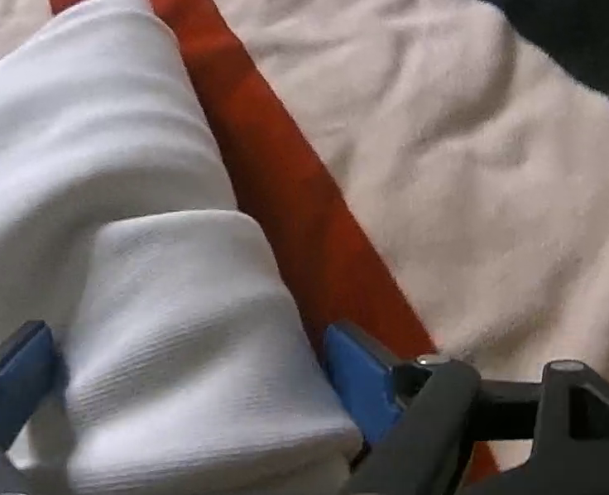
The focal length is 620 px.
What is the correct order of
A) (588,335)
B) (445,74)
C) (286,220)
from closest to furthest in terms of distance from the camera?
(588,335) < (286,220) < (445,74)

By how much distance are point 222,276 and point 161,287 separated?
0.62 inches

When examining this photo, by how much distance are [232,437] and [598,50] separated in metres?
0.224

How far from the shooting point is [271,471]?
0.117 m

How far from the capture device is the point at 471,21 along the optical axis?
265mm

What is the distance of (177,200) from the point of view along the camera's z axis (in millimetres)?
172

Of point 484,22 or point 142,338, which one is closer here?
point 142,338

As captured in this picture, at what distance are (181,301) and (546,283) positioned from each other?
0.112 m

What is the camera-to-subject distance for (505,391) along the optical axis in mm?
97

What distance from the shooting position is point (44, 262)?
148 millimetres

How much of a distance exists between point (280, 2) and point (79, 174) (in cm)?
18.4

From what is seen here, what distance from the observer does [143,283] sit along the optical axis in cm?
14.0

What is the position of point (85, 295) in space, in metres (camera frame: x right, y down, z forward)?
(-0.052, 0.012, 0.143)

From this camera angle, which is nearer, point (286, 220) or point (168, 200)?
point (168, 200)

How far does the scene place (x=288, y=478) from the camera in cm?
12.0

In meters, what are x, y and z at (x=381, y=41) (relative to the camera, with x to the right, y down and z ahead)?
(0.037, -0.091, 0.266)

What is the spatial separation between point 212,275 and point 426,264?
78mm

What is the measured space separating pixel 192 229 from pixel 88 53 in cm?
9.6

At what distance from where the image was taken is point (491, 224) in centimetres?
20.0

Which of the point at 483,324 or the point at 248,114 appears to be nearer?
the point at 483,324

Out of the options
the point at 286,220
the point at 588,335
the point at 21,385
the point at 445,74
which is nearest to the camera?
the point at 21,385

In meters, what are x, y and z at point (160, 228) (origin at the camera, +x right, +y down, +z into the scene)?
(-0.035, -0.004, 0.148)

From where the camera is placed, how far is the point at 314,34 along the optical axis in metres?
0.278
